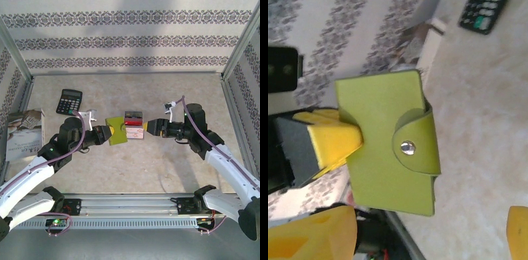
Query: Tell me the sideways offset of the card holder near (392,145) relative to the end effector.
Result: left by 2.8 centimeters
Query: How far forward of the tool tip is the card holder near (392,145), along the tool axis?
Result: around 9.5 centimeters
